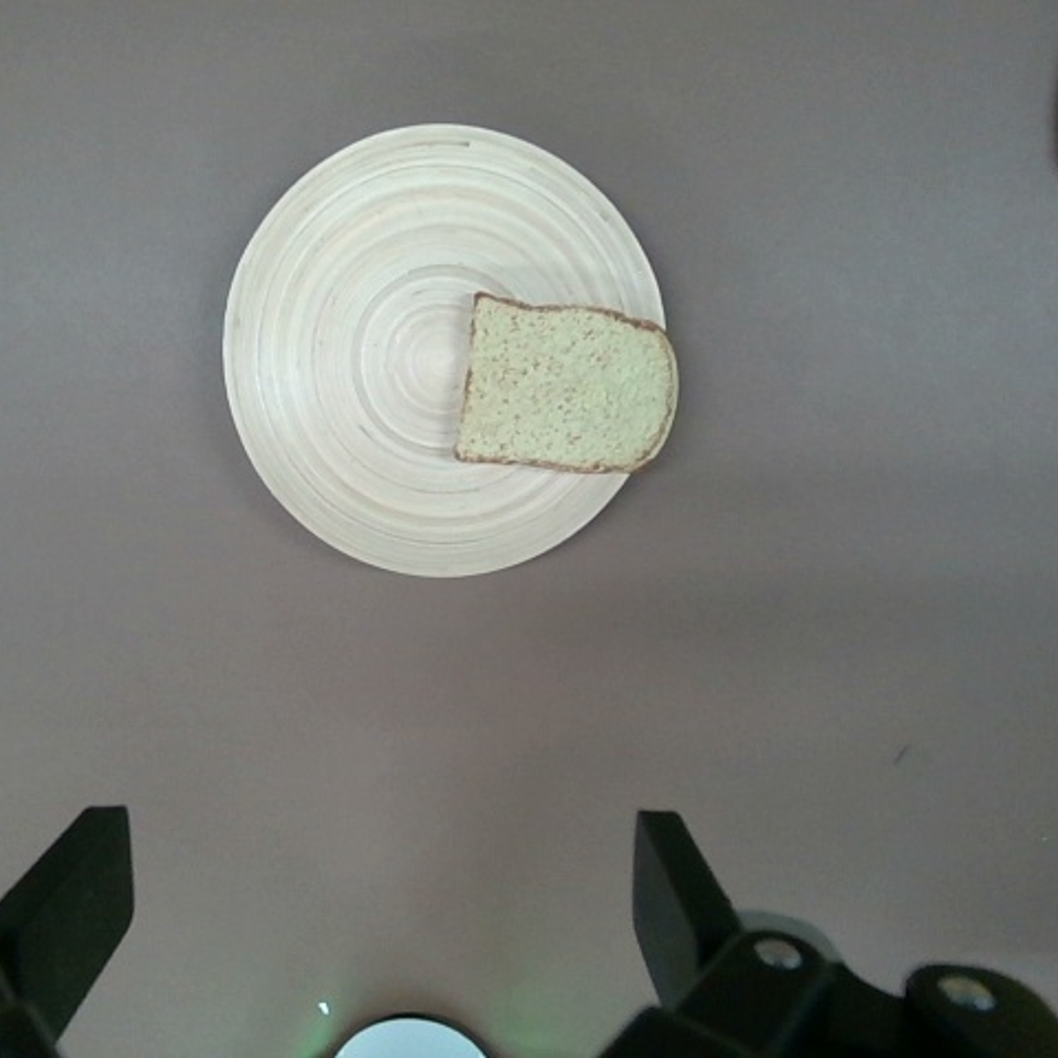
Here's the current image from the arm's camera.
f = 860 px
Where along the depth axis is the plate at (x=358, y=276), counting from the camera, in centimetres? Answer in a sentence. Judging by eye, the plate at (x=358, y=276) is 59.8cm from the camera.
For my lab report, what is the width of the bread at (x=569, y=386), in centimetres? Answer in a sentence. The physical width of the bread at (x=569, y=386) comes out to 14.2cm.
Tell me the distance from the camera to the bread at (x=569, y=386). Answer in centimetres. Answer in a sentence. The estimated depth of the bread at (x=569, y=386) from the camera is 57.8cm.
